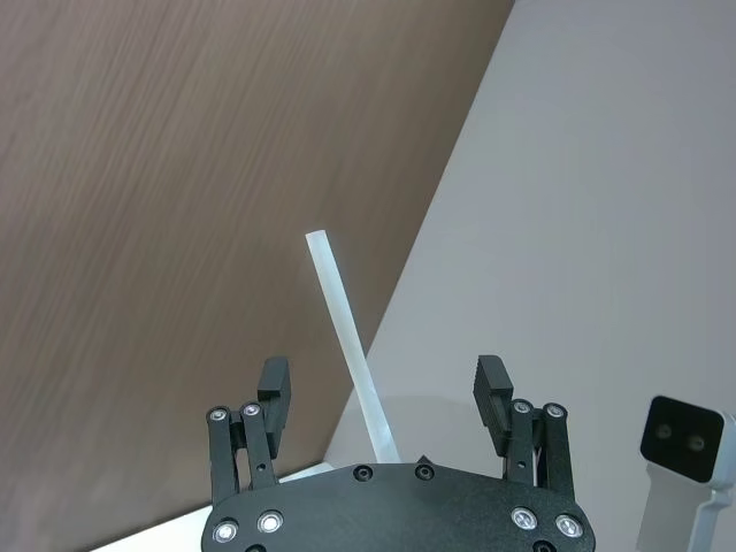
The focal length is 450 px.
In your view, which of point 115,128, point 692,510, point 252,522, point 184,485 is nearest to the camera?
point 252,522

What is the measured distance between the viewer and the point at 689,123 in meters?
0.671

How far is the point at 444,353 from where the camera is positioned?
808 millimetres

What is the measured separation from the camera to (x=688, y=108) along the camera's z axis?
673 mm

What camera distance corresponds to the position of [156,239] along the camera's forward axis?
39.4 centimetres

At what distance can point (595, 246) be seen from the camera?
72.2 cm

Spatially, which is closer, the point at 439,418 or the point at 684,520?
the point at 684,520

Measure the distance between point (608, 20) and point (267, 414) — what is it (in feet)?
2.839

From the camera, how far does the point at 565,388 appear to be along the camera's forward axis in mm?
723

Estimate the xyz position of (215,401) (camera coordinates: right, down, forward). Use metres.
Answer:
(-0.182, 0.149, 0.543)

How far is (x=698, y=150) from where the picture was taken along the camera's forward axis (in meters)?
0.662

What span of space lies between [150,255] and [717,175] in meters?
0.751

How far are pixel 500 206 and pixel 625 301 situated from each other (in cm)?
25.1

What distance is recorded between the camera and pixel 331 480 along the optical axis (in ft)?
0.436

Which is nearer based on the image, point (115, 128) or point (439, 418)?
point (115, 128)

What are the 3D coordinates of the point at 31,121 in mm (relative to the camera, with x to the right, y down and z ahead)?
(-214, -100, 286)

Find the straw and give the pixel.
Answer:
(347, 346)

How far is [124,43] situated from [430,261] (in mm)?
610
